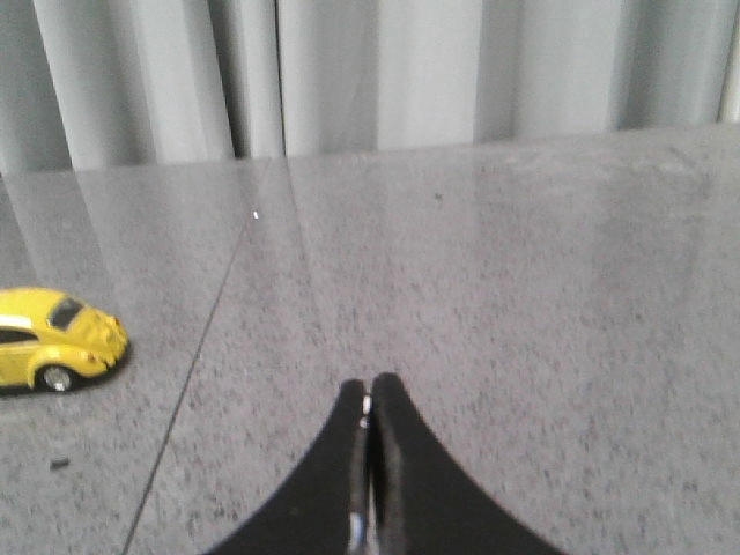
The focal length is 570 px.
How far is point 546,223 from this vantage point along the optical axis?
1.434 ft

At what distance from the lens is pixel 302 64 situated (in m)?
0.634

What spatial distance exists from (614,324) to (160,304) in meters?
0.262

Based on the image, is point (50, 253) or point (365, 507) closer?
point (365, 507)

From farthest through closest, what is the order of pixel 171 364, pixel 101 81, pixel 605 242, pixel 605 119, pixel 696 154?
1. pixel 605 119
2. pixel 101 81
3. pixel 696 154
4. pixel 605 242
5. pixel 171 364

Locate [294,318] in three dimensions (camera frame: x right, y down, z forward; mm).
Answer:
(-41, 31, 326)

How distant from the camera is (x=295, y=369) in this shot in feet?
0.925

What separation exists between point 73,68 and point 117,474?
546 mm

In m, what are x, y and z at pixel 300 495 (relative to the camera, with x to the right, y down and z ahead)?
(-0.008, 0.030, 0.073)

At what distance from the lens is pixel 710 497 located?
0.200 meters

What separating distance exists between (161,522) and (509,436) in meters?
0.135

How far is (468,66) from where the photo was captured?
0.650 metres

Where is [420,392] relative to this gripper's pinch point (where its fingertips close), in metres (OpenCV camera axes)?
(0.022, 0.027, 0.143)

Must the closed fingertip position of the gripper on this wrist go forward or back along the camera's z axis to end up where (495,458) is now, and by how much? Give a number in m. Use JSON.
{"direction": "forward", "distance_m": 0.105}

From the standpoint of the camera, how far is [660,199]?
0.471 meters

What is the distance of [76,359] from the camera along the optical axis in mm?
269

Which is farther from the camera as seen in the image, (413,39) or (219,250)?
(413,39)

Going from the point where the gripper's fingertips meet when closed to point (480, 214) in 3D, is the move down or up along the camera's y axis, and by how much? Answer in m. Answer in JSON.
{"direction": "up", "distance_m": 0.072}

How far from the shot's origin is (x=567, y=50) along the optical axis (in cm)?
66.7

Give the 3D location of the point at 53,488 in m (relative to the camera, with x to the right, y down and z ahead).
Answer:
(-0.120, 0.086, 0.220)

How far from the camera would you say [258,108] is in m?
0.653

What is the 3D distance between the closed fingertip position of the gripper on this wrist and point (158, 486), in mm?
141

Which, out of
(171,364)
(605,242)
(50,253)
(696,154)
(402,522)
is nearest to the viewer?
(402,522)

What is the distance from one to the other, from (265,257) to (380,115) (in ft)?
1.179

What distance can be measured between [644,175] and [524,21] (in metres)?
0.246

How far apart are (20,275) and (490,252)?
32.9 centimetres
